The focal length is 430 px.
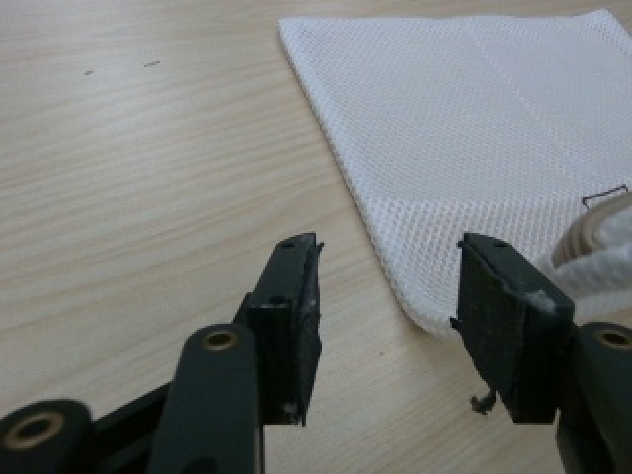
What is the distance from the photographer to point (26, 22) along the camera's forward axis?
26.9 centimetres

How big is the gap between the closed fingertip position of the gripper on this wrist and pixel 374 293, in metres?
0.073

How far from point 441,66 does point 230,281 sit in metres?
0.211

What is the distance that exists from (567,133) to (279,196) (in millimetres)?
191

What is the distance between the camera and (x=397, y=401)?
0.156 m

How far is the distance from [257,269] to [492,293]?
0.118m

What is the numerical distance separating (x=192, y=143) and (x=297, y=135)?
0.054 m

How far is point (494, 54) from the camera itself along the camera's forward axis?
30.7cm

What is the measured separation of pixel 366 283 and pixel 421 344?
0.034m

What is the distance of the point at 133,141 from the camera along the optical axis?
221 mm

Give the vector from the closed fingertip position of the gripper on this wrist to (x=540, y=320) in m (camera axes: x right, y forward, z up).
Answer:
(0.016, -0.044, -0.007)

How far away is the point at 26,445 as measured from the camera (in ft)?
0.178

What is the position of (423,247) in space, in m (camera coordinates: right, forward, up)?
(0.050, 0.193, -0.005)

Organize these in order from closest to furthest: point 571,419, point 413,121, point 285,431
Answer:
point 571,419, point 285,431, point 413,121

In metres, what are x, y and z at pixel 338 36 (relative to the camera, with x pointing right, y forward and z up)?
(0.016, 0.290, 0.137)

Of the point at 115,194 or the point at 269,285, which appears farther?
the point at 115,194

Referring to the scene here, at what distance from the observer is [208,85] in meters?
0.253

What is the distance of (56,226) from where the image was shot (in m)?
0.188

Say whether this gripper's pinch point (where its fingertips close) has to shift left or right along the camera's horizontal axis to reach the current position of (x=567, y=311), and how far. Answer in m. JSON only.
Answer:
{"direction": "right", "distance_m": 0.021}

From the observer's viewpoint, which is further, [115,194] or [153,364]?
[115,194]

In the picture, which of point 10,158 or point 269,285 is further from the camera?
point 10,158

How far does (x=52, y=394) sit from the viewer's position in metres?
0.150

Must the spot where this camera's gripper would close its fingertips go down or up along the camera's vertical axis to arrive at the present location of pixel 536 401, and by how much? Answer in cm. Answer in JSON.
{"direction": "down", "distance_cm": 2.3}

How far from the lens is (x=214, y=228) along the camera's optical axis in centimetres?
19.4

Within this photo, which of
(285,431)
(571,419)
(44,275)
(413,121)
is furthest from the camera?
(413,121)

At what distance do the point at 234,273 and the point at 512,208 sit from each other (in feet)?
0.465

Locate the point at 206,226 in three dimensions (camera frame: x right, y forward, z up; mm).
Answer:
(-48, 194, 5)
